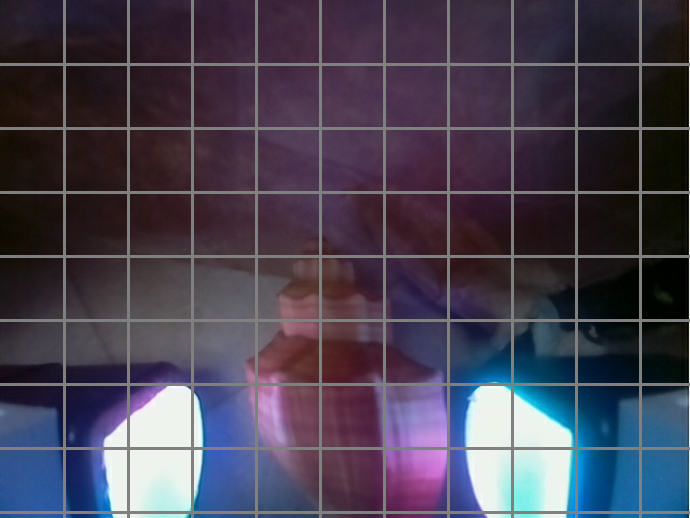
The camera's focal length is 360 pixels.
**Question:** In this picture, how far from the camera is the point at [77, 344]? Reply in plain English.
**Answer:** Maybe 2.9 inches.

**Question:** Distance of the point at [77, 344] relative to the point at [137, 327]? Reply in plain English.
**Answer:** 0.5 inches

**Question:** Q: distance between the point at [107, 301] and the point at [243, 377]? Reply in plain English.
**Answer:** About 1.4 inches apart.

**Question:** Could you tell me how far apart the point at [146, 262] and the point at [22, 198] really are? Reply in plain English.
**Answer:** My estimate is 1.4 inches.

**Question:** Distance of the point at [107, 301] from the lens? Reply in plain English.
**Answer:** Looks like 3.1 inches.

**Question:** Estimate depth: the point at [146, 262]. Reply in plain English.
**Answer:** 3.3 inches from the camera.

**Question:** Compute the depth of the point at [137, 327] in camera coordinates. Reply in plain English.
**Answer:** The point at [137, 327] sits about 3.0 inches away.

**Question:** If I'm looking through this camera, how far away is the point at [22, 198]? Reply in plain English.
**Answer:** 3.2 inches.

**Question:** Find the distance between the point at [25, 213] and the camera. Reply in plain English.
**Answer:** It's roughly 3.2 inches from the lens.

